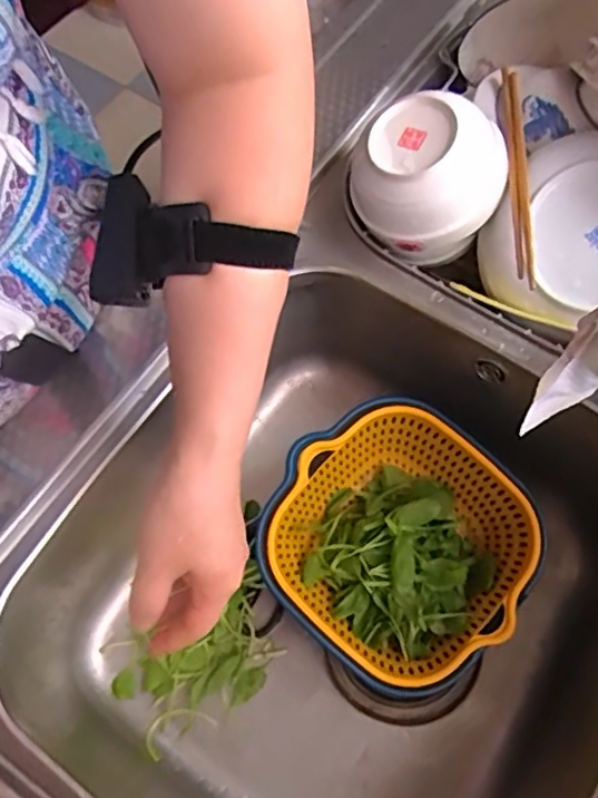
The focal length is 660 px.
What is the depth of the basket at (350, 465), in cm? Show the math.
Opposite edges: (297, 440), (510, 638)
Real span ≈ 25.3 cm
Span in the image = sqrt((510 - 297)^2 + (638 - 440)^2) = 291 px
Depth = focal length * real span / span in the image = 660 * 25.3 / 291 = 57.4 cm
